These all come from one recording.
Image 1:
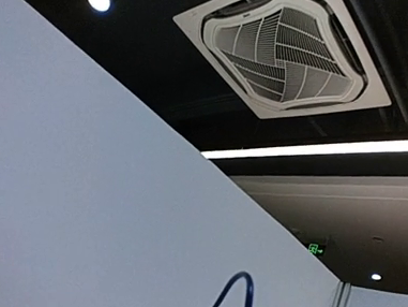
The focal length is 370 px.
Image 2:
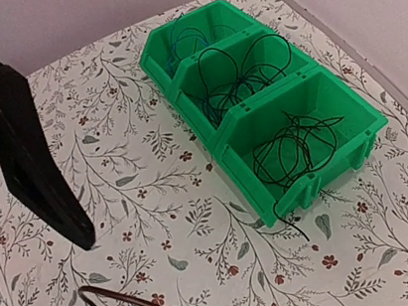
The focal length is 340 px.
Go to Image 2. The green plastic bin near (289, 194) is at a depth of 33.6 cm.
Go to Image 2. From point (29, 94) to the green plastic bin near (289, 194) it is 26.9 cm.
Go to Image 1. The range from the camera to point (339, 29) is 154.5 cm.
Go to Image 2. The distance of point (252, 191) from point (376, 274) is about 17.4 cm.
